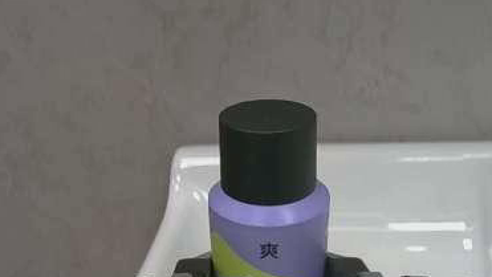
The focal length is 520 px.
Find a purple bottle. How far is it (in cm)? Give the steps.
Pixel: (268, 203)
Edges: (210, 206), (328, 206)
Size in pixels = 328 - 210 = 118 px
Real size: about 4.4 cm
Depth = focal length * real size / size in pixels = 520 * 4.4 / 118 = 19.4 cm
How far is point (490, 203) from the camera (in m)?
0.364
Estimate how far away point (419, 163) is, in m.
0.370
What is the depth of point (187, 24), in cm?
37.0
